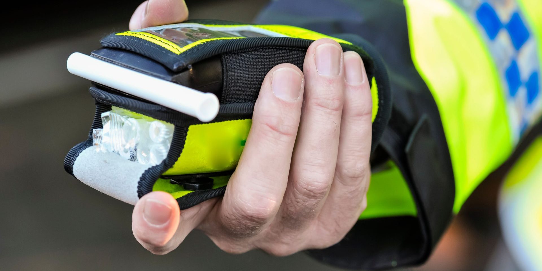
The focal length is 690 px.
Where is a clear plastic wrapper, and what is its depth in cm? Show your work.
Position in the image: (133, 136)
Edge pixels: (94, 129), (170, 143)
Span in the image = √((170 - 94)² + (143 - 129)²) = 77 px
Real span ≈ 3.3 cm
Depth = focal length × real span / span in the image = 690 × 3.3 / 77 = 29.6 cm
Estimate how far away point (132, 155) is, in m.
0.296
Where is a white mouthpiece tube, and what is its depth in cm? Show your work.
Position in the image: (145, 86)
Edge pixels: (67, 61), (218, 111)
Span in the image = √((218 - 67)² + (111 - 61)²) = 159 px
Real span ≈ 6.2 cm
Depth = focal length × real span / span in the image = 690 × 6.2 / 159 = 26.9 cm
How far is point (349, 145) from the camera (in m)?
0.338
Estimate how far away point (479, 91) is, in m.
0.410
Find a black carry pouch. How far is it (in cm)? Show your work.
Position in the image: (203, 71)
Edge pixels: (64, 161), (360, 39)
Span in the image = √((360 - 64)² + (161 - 39)²) = 320 px
Real span ≈ 13.7 cm
Depth = focal length × real span / span in the image = 690 × 13.7 / 320 = 29.5 cm
